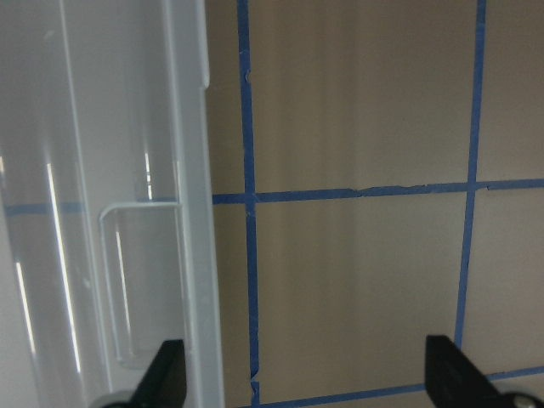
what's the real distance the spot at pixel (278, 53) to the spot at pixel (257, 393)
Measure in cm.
Around 35.8 cm.
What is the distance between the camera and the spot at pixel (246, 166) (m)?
Around 0.384 m.
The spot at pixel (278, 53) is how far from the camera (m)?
Around 0.366 m.
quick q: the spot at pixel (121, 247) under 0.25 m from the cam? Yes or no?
No.
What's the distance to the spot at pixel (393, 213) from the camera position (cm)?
Around 41.8 cm.
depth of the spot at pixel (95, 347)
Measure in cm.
Around 40.0 cm.
